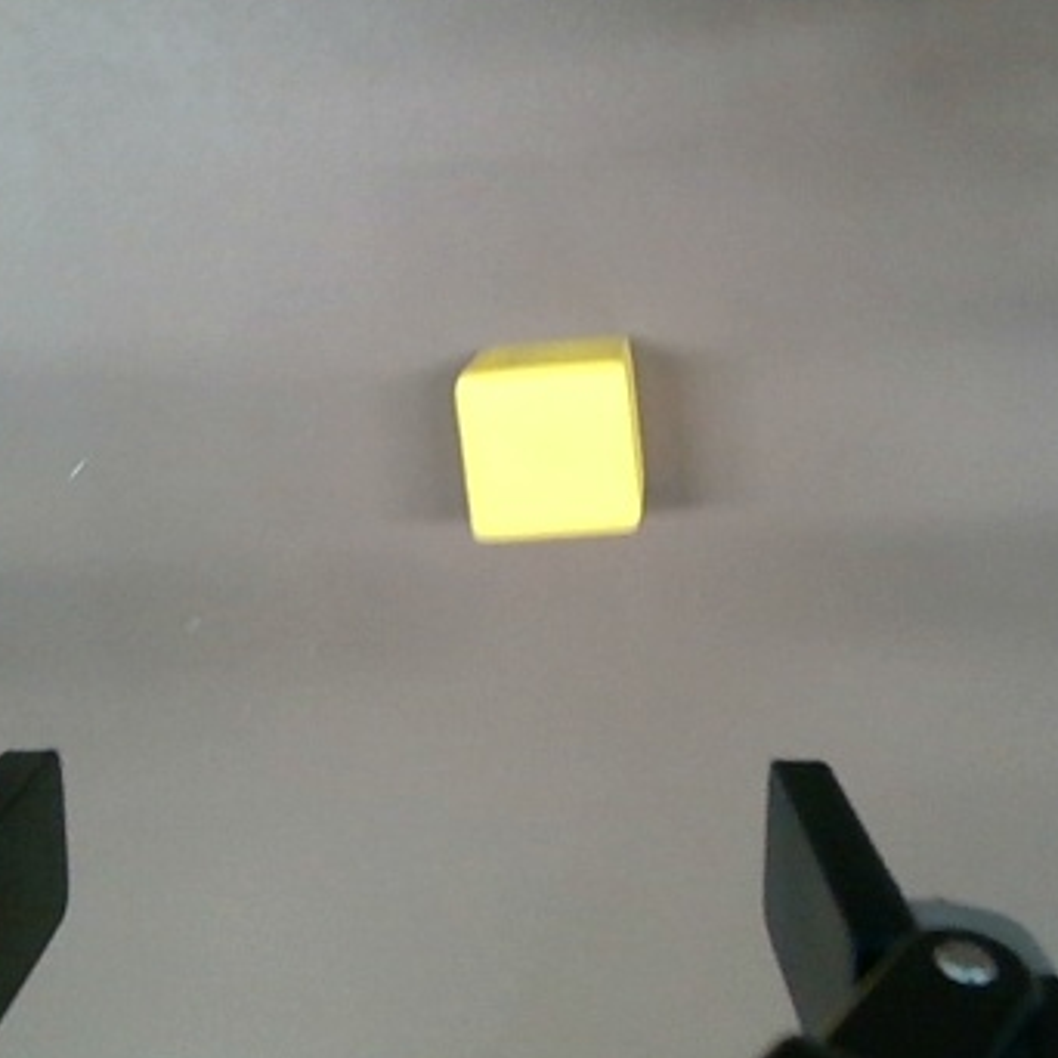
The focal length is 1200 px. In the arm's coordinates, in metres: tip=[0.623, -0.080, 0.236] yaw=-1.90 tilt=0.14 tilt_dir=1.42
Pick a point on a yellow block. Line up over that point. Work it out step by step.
Yellow block: pixel (549, 428)
Where the gripper would land: (550, 472)
Gap right in the picture ~ 0.000 m
Gap up in the picture ~ 0.013 m
Picture right, in the arm's axes = (cos(yaw), sin(yaw)) = (cos(-1.90), sin(-1.90)) = (-0.323, -0.946)
Picture up, in the arm's axes = (-sin(yaw), cos(yaw)) = (0.946, -0.323)
Move = gap right * picture right + gap up * picture up = 0.000 * (-0.323, -0.946) + 0.013 * (0.946, -0.323) = (0.012, -0.004) m
Target = tip + move = (0.623, -0.080) + (0.012, -0.004) = (0.635, -0.084) m
Length of the move = sqrt(0.012**2 + (-0.004)**2) = 0.013 m
Already lined up (within 0.02 m)? 0.013 < 0.02, so yes
